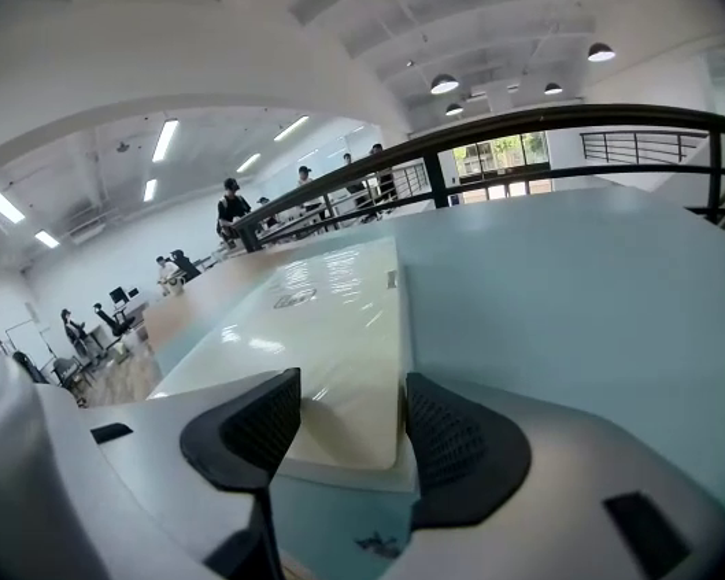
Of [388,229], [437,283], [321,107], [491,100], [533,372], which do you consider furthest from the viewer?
[491,100]

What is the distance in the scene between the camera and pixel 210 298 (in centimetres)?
61.6

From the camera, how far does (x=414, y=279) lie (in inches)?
12.44

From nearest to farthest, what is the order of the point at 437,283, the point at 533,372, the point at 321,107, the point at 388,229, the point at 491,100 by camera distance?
the point at 533,372
the point at 437,283
the point at 388,229
the point at 321,107
the point at 491,100

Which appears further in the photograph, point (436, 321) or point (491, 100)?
point (491, 100)

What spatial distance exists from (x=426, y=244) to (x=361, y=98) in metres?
4.075

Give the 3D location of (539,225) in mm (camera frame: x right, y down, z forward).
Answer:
(351, -119, 328)

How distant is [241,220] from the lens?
4.229 feet

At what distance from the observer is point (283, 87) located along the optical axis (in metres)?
1.462

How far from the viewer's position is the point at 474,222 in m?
0.442

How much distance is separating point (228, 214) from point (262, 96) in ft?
4.731

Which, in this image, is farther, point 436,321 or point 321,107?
point 321,107

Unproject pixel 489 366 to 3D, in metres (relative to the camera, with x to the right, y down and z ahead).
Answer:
(0.105, 0.065, 0.154)

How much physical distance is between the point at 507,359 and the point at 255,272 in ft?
2.572

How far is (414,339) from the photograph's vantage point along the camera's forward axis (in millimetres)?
213

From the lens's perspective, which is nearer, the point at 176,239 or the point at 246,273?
the point at 246,273

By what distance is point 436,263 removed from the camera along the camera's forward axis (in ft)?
1.095

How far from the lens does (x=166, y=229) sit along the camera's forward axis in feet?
12.171

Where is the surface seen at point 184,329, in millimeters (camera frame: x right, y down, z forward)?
(-452, 111, 425)

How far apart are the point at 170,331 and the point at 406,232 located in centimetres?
71.6

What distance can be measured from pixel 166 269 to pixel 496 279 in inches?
210.73

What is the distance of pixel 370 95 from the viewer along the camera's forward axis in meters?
3.077

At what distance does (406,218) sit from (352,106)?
11.112 feet
